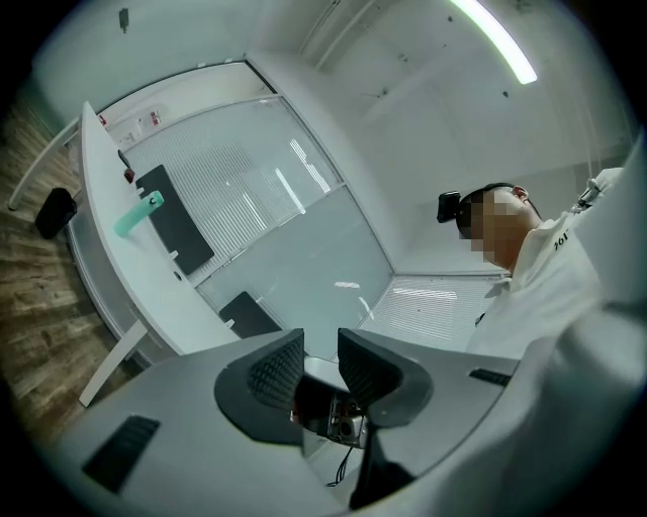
From where the picture was taken, the spot at (384, 150) is about 1.9 metres away.
The distance from the camera to the spot at (367, 160) is 1.7 metres.
The distance between the lens and the spot at (355, 220) is 1.6 metres.
Of the spot at (391, 199) and the spot at (312, 275), the one with the larger depth is the spot at (391, 199).
